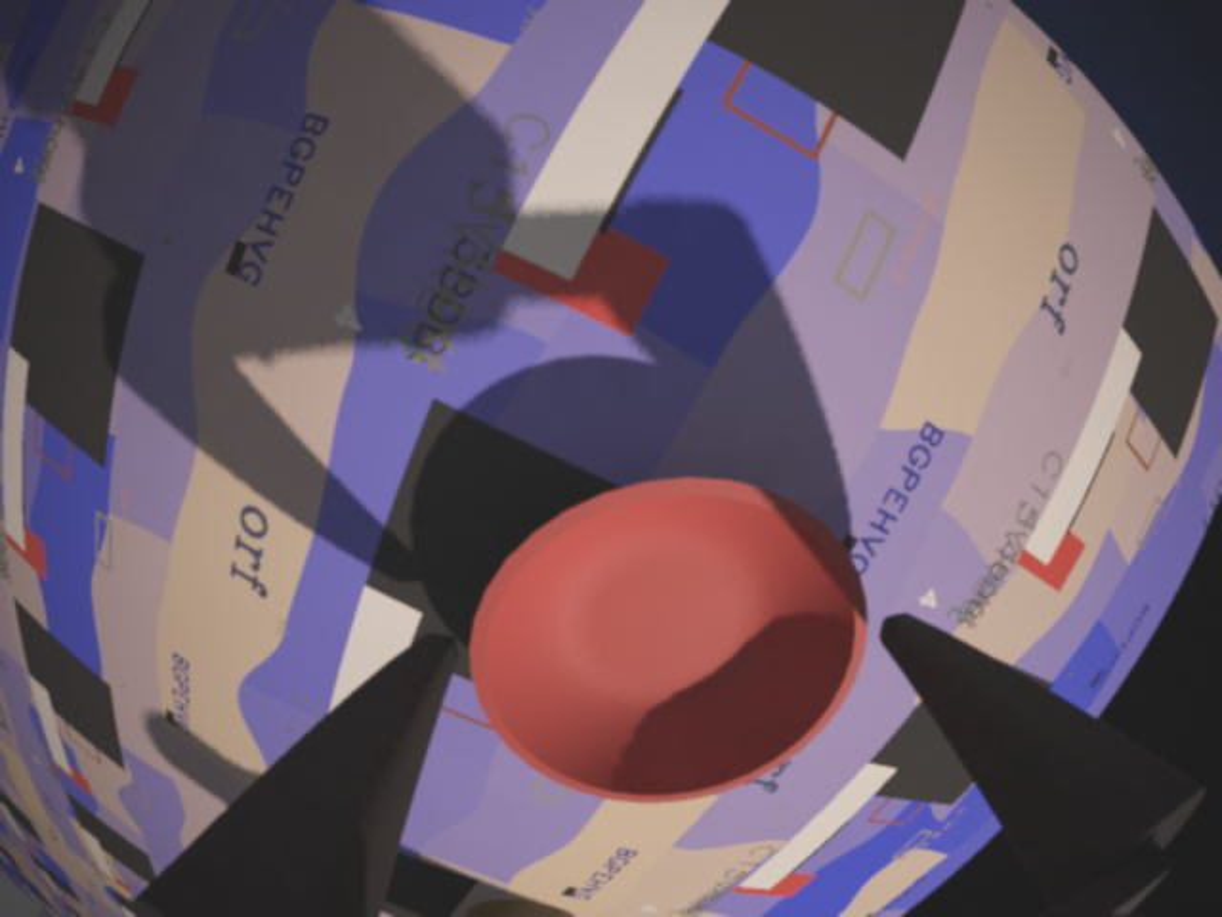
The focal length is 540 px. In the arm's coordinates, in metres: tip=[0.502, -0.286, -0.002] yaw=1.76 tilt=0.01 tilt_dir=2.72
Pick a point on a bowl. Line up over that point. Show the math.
Bowl: pixel (669, 640)
Spot straight below the gripper: (672, 619)
Offset right in the image ≈ 0.000 m
Offset up in the image ≈ -0.006 m
Image right, in the arm's axes = (cos(yaw), sin(yaw)) = (cos(1.76), sin(1.76)) = (-0.188, 0.982)
Image up, in the arm's axes = (-sin(yaw), cos(yaw)) = (-0.982, -0.188)
Move = offset right · image right + offset up · image up = 0.000 · (-0.188, 0.982) + (-0.006) · (-0.982, -0.188) = (0.006, 0.001) m
Target = tip + move = (0.502, -0.286) + (0.006, 0.001) = (0.508, -0.285) m
Distance to move = √(0.006² + 0.001²) = 0.006 m
Lined up before moving (within 0.02 m)? 0.006 < 0.02, so yes
